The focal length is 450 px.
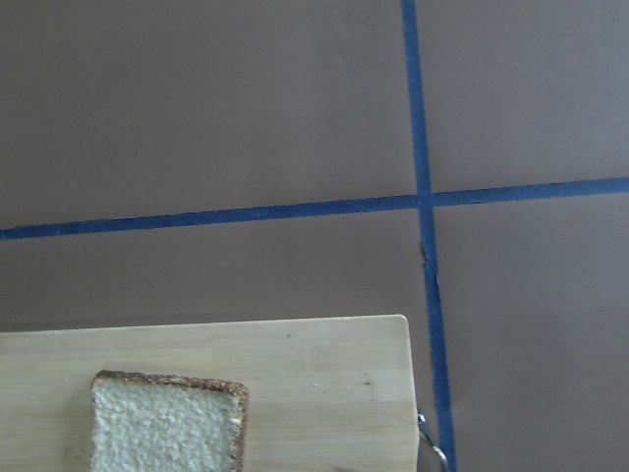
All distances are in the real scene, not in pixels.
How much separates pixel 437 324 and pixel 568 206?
0.121 metres

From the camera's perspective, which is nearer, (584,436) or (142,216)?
(584,436)

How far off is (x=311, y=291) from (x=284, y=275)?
0.023 m

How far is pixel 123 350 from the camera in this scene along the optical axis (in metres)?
0.334

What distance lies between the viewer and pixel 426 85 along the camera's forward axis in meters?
0.337

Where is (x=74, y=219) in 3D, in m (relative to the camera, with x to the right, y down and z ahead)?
(-0.195, -0.012, 0.366)

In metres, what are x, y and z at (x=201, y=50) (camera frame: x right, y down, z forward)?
(-0.092, -0.148, 0.366)

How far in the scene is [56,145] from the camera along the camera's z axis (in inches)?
14.78

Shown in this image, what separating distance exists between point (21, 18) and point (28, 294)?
24.0 cm

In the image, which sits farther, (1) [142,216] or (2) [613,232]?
(1) [142,216]

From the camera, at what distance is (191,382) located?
0.319m

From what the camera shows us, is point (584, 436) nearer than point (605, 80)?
Yes

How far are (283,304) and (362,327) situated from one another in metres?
0.061

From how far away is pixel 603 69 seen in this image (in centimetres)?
32.1

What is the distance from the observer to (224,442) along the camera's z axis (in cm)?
31.3

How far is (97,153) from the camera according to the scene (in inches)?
14.55

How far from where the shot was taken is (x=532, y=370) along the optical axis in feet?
1.007

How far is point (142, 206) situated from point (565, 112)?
322mm

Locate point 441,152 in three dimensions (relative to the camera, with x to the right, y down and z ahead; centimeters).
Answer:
(9.2, -5.9, 33.0)

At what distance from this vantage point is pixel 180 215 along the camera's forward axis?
35.4 centimetres

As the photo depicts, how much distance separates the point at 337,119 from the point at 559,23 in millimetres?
174
